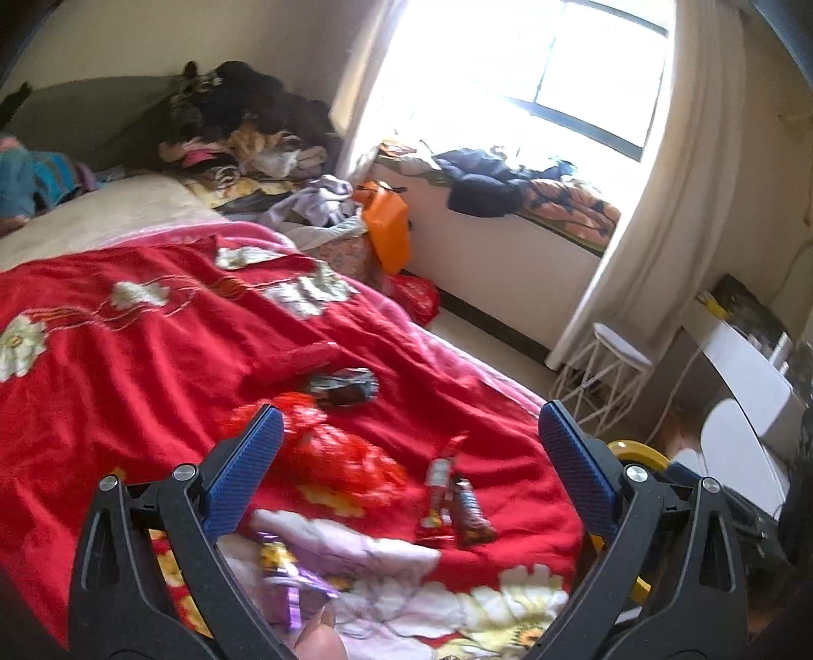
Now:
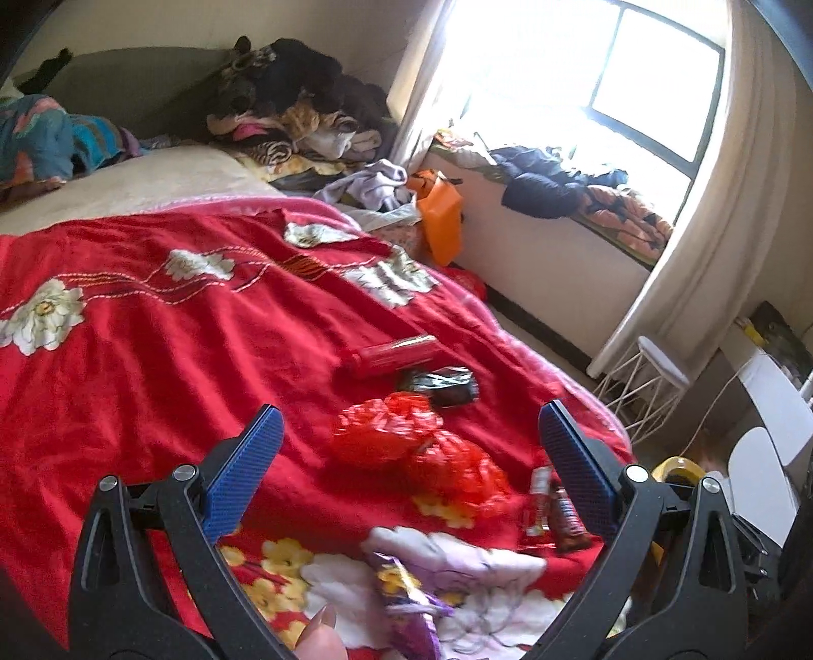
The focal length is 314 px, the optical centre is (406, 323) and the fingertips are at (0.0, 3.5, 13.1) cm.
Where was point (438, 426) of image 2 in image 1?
[319, 421]
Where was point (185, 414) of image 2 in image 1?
[121, 419]
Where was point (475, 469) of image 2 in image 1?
[360, 461]
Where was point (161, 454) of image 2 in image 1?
[103, 452]
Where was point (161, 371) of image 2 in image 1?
[104, 386]
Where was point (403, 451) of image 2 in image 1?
[284, 444]
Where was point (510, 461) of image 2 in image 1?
[408, 454]
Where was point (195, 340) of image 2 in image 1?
[130, 359]
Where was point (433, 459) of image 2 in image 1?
[311, 451]
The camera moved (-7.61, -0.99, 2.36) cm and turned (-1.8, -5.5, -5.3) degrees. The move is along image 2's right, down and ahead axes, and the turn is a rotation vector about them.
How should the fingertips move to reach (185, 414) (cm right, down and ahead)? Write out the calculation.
Same point in image 1: (121, 419)
Lens distortion: too large to triangulate
Estimated depth ~ 17.1 cm
Right of the camera ~ -15.4 cm
Down from the camera ~ 6.3 cm
Offset = (right, down, depth) - fingertips = (-15.4, 6.3, 17.1) - (0.0, 3.5, 13.1) = (-15.4, 2.8, 4.0) cm
Between the fingers? no
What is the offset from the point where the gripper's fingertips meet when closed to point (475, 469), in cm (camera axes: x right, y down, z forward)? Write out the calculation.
Same point in image 1: (360, 461)
Lens distortion: too large to triangulate
Estimated depth ~ 21.1 cm
Right of the camera ~ 5.1 cm
Down from the camera ~ 10.9 cm
Offset = (right, down, depth) - fingertips = (5.1, 10.9, 21.1) - (0.0, 3.5, 13.1) = (5.1, 7.4, 8.0) cm
Between the fingers? no
